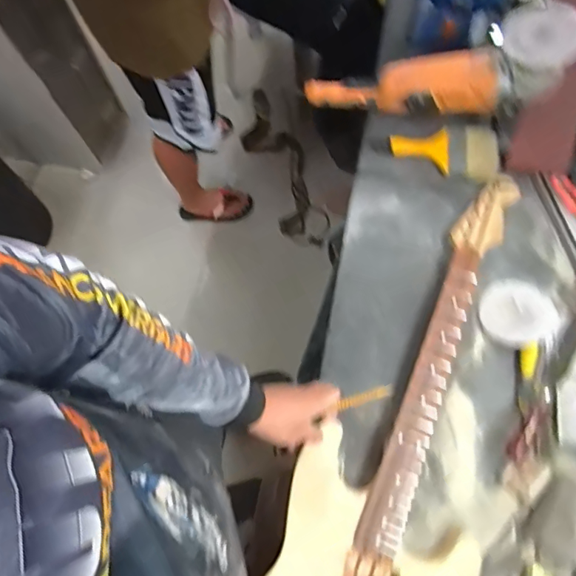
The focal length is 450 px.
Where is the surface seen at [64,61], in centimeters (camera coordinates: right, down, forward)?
(-65.0, -66.1, 134.2)

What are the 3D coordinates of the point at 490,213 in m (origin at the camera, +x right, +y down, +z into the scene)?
(0.346, -0.128, 0.766)

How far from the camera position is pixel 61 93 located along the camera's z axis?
4.788 feet

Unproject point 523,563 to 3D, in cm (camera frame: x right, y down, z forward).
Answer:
(32.6, 38.0, 61.7)

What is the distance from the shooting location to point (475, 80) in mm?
758

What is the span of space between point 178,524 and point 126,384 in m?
0.158

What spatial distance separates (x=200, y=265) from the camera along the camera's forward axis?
168.8 centimetres

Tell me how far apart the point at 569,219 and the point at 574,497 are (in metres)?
0.437

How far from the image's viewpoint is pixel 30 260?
13.39 inches

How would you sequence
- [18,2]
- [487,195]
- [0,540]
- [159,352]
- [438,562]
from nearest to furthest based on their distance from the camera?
1. [0,540]
2. [159,352]
3. [438,562]
4. [487,195]
5. [18,2]

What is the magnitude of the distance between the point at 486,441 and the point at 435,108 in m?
0.564

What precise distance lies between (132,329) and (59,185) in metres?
1.487

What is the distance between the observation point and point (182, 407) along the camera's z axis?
0.501m

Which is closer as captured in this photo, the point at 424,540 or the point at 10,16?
the point at 424,540

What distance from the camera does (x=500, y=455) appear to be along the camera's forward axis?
0.664 metres

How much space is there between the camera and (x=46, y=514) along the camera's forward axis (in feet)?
0.672

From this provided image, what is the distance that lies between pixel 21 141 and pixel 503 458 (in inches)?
67.24

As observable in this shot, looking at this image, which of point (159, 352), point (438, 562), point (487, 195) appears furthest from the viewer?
point (487, 195)

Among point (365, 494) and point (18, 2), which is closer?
point (365, 494)

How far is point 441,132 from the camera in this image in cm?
82.9

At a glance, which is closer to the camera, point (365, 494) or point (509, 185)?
point (365, 494)

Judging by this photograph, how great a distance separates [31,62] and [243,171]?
0.757 m

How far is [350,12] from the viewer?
1279 mm
